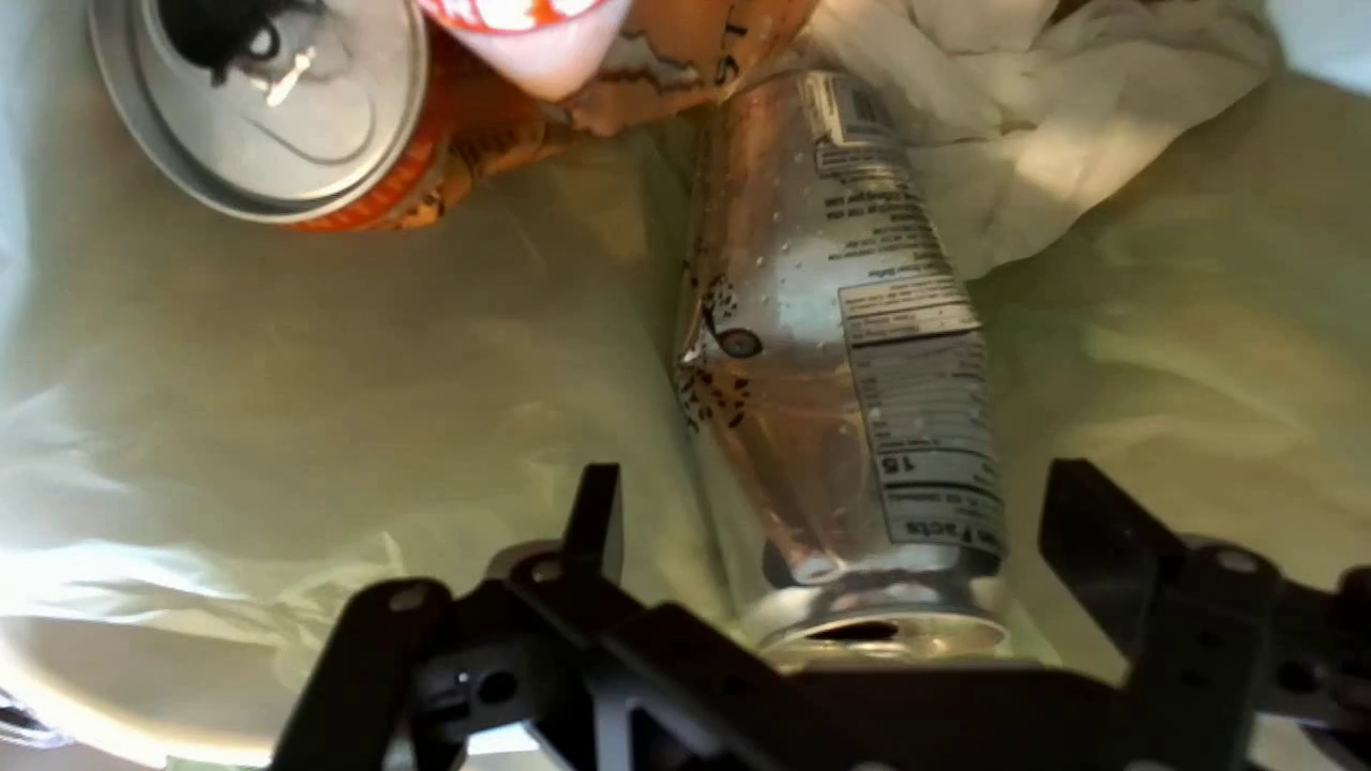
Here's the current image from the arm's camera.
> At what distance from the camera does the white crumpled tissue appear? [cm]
Estimated at 22.1 centimetres.
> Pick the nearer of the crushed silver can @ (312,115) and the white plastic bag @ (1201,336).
Closer: the crushed silver can
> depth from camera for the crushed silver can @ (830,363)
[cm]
It's about 17.6 centimetres away.
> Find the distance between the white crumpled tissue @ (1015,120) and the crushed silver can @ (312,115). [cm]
The distance is about 18.1 centimetres.
